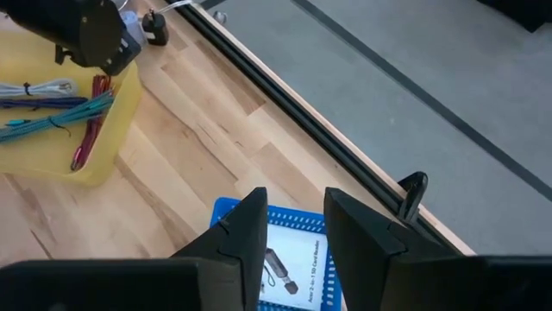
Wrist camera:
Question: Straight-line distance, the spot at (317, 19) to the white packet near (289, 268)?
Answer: approx. 1.74 m

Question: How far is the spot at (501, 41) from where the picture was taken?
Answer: approx. 1.84 m

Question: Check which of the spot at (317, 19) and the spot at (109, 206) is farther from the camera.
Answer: the spot at (317, 19)

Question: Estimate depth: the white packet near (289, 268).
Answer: approx. 0.32 m

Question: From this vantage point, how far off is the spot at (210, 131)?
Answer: approx. 0.42 m

